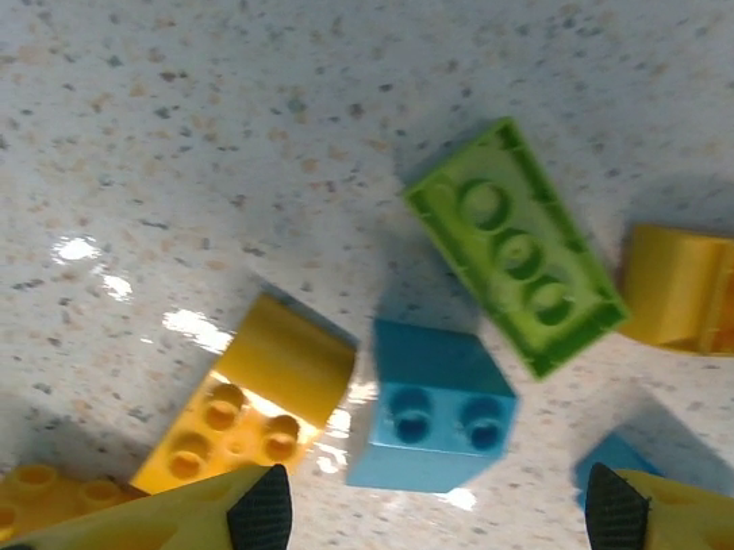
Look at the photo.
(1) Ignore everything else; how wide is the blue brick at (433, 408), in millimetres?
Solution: 32 mm.
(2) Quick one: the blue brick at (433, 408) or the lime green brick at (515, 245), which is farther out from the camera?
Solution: The lime green brick.
